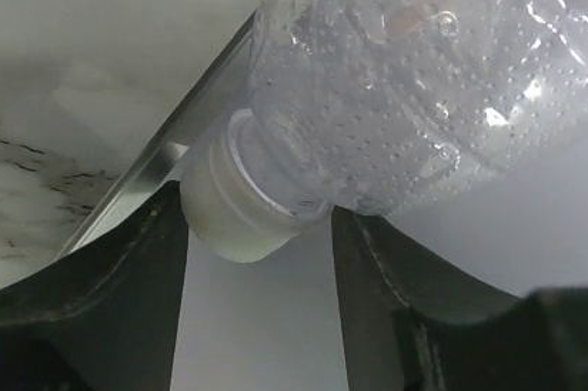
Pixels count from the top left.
[request] In a straight line, how far is the white cap from the fingertips in m? Number only.
[reply] 0.032
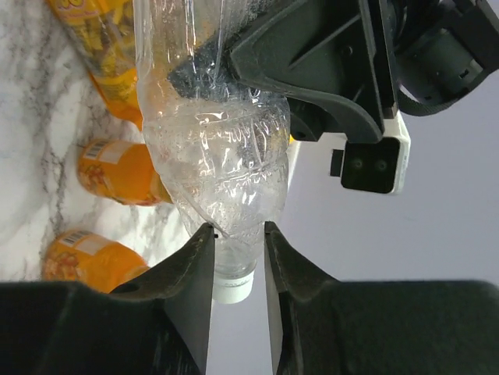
[request] In a straight line, how far is the orange bottle at (117, 171) from the fingertips in m? Number only.
[reply] 0.182
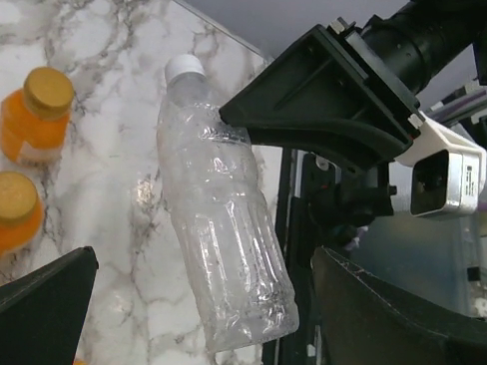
[request] In a straight line, how far is the small orange juice bottle at (34, 114) from the fingertips in m? Number only.
[reply] 0.263
